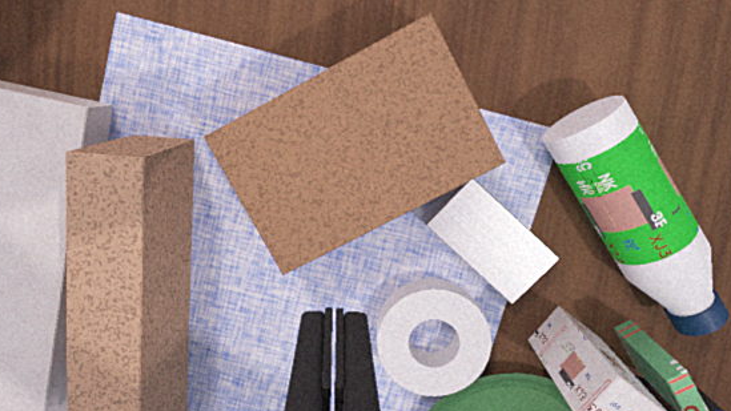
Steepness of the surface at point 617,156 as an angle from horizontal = 3 deg
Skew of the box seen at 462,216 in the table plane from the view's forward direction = 46 deg
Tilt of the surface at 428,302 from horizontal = 0 deg
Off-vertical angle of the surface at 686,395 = 89 deg
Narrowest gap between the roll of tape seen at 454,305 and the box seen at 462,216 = 16 mm
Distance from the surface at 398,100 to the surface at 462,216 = 87 mm
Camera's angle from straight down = 13 deg
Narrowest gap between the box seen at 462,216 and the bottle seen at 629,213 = 27 mm
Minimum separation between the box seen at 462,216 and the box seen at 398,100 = 7 mm
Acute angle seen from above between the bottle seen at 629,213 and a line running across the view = 58 deg
